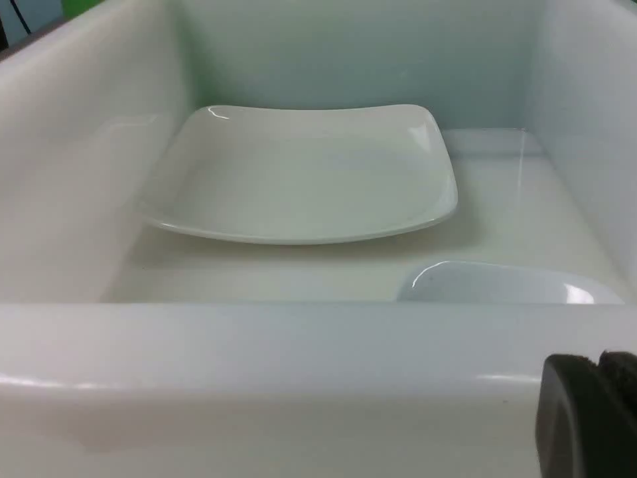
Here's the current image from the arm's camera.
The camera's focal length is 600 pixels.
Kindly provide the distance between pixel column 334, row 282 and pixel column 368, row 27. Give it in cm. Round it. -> 28
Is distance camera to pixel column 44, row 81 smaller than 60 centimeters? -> yes
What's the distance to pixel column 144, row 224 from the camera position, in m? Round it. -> 0.46
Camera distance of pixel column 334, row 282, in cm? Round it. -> 39
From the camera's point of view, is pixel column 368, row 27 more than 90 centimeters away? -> no
